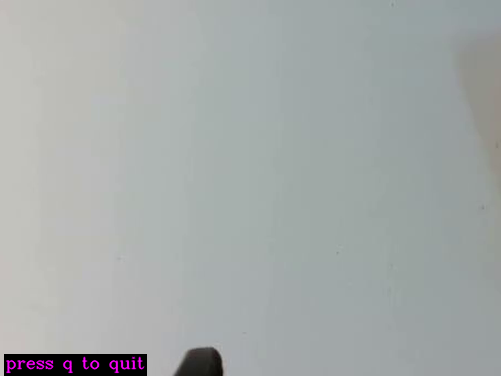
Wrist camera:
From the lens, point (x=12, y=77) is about 638mm away.
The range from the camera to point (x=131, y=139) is 577mm.
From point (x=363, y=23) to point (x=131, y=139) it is 275mm.
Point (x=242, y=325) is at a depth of 452mm.
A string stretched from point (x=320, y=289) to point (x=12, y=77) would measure 364mm.
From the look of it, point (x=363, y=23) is 689mm from the camera.
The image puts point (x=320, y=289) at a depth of 470mm.
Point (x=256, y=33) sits 681mm from the camera.
